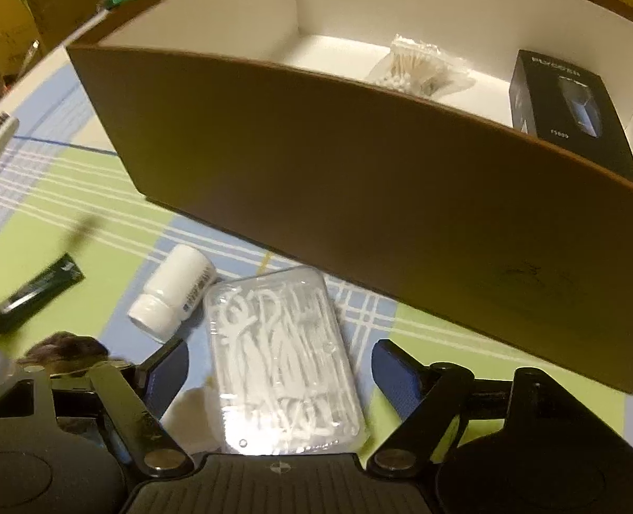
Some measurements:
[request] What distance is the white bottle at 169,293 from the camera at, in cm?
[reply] approx. 18.1 centimetres
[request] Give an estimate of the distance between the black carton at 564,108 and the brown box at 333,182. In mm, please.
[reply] approx. 193 millimetres
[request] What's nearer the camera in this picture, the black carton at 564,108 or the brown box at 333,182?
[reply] the brown box
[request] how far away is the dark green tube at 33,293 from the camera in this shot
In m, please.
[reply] approx. 0.196 metres
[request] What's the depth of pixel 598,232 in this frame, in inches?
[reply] approx. 4.0 inches
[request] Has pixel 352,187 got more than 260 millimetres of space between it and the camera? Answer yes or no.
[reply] no
